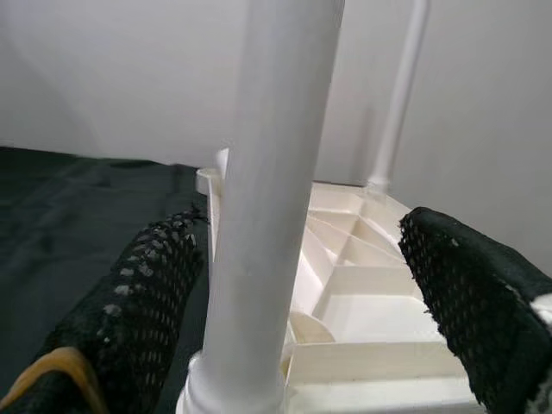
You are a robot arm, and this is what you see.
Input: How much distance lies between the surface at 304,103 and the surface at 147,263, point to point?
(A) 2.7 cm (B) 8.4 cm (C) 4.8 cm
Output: (B) 8.4 cm
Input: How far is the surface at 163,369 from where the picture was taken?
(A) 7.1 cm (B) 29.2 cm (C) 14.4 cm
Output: (A) 7.1 cm
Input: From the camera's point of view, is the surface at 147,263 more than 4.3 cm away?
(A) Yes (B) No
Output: (A) Yes
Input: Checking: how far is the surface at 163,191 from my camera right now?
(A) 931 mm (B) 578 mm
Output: (B) 578 mm
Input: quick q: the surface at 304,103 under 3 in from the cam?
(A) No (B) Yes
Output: (A) No
